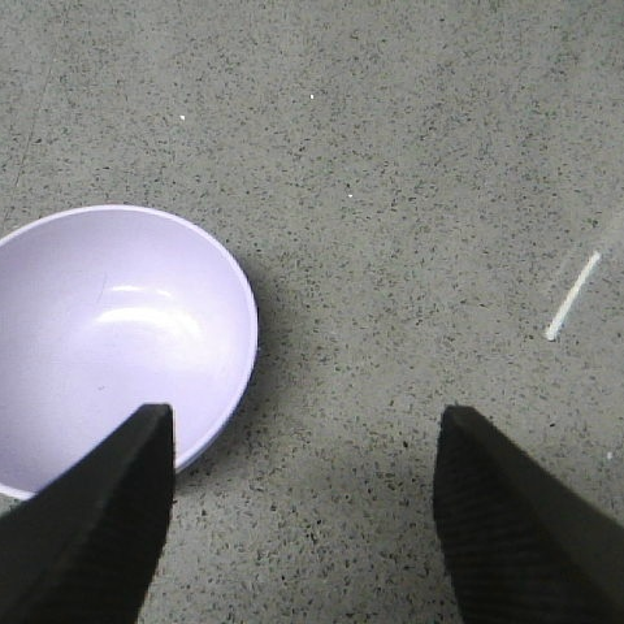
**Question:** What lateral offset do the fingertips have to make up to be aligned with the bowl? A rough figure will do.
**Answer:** 4 inches left

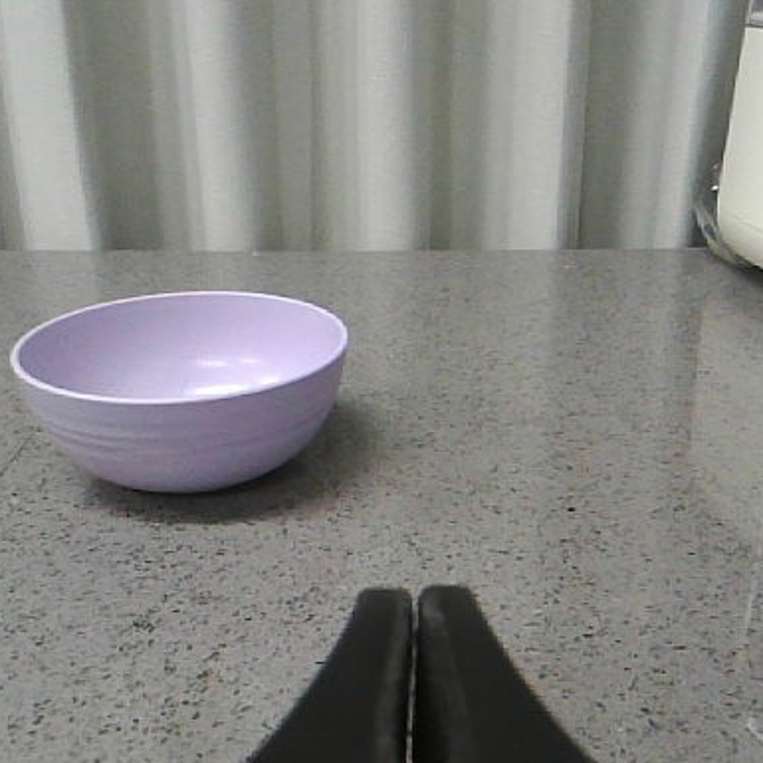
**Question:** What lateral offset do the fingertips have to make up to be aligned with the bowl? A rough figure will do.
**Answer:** 3 inches left

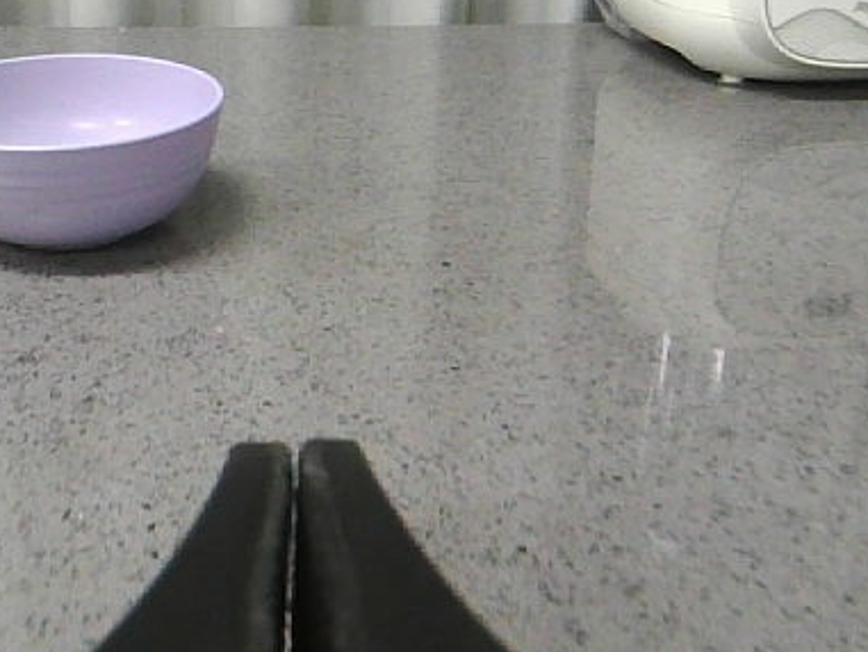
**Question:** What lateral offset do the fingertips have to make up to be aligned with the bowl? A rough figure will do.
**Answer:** 3 inches left

